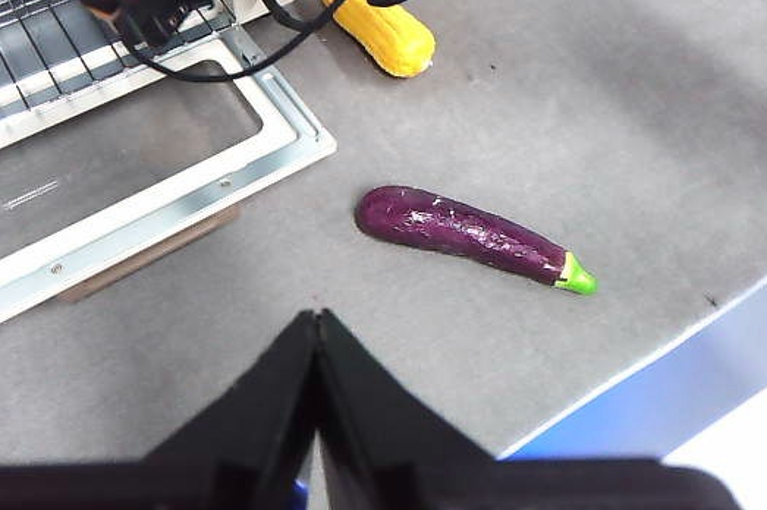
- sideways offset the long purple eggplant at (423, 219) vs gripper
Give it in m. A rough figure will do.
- right 0.07m
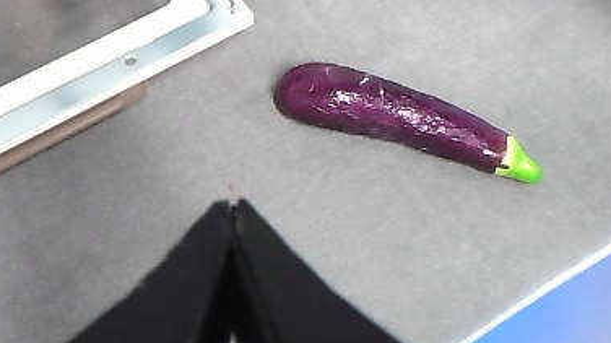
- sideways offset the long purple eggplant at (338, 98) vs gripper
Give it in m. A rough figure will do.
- right 0.07m
